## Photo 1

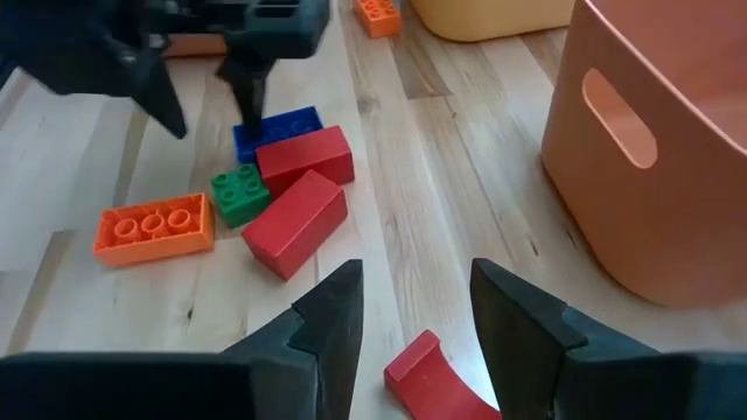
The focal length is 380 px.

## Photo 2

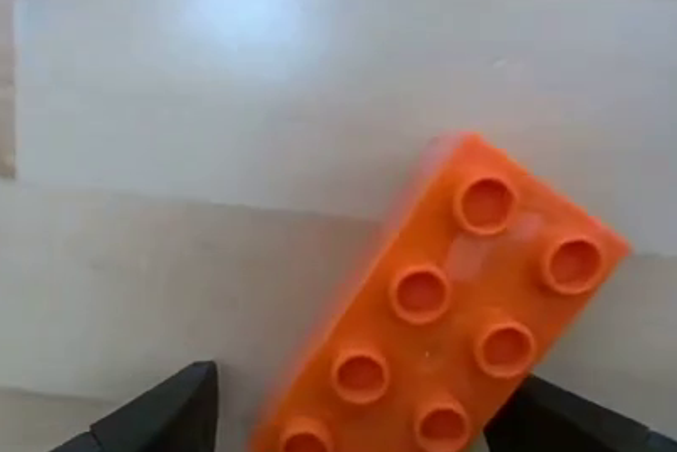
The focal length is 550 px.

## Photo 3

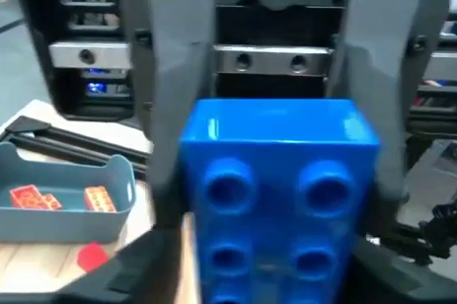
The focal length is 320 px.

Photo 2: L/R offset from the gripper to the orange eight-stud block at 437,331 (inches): 0.4 to the right
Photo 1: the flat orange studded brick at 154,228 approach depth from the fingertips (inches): 4.8
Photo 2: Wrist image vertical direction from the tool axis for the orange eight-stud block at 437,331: up
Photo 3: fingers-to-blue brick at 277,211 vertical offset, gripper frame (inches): 1.2 up
